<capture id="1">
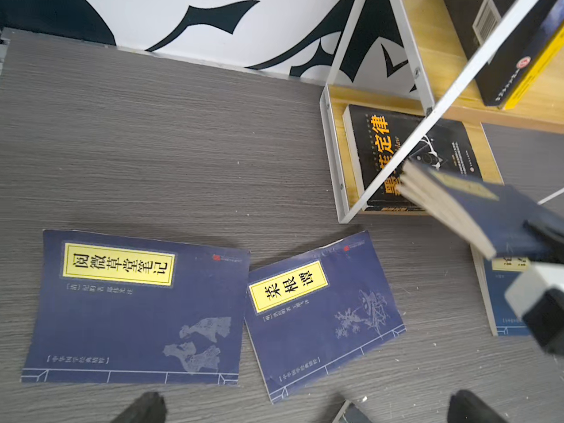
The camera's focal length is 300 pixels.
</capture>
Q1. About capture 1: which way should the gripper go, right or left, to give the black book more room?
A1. left

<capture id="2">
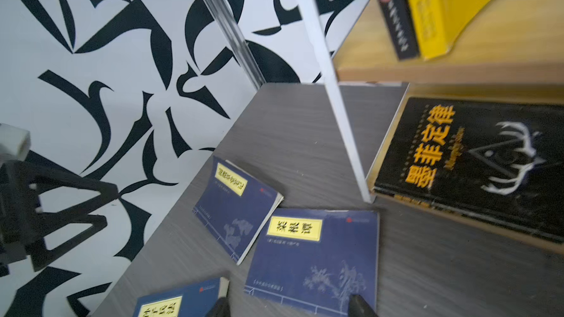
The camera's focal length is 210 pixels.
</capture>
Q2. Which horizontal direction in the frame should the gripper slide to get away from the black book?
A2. left

